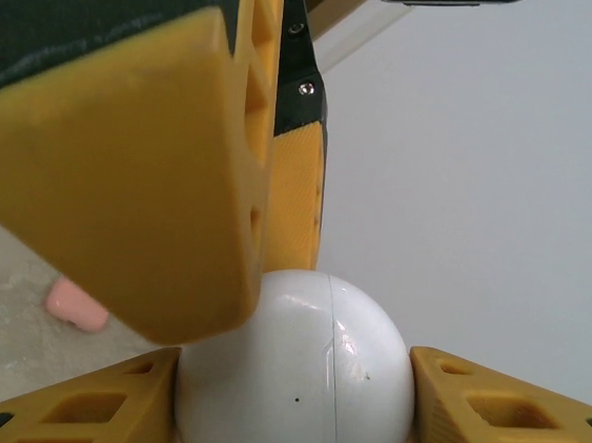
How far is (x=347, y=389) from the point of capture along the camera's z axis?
3.04 inches

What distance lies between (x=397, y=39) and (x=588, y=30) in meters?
0.255

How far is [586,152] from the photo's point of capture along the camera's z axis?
1.751 feet

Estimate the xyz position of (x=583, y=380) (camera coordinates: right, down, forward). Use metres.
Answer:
(0.370, 0.206, 0.533)

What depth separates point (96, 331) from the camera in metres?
0.410

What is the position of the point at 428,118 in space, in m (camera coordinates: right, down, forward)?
(0.204, -0.160, 0.636)

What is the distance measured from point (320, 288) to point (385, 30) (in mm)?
687

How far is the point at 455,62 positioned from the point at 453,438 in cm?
65.3

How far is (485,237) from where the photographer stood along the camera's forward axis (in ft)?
1.947

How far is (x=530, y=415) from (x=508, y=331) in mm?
583

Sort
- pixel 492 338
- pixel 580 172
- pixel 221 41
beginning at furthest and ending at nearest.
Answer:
1. pixel 492 338
2. pixel 580 172
3. pixel 221 41

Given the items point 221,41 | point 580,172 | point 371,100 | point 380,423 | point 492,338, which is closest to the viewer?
point 221,41

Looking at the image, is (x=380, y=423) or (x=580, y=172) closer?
(x=380, y=423)

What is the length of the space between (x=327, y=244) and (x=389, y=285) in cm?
12.7

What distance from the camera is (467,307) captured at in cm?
60.4

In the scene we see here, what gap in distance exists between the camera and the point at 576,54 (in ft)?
1.773

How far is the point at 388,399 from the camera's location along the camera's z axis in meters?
0.079

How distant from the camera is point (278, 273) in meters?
0.090

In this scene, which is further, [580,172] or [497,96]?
[497,96]

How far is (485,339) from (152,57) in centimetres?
65.1

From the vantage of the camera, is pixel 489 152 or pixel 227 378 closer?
pixel 227 378

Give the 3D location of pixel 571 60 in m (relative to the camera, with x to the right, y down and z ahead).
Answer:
(0.364, -0.213, 0.543)

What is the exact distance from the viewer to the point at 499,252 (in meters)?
0.584
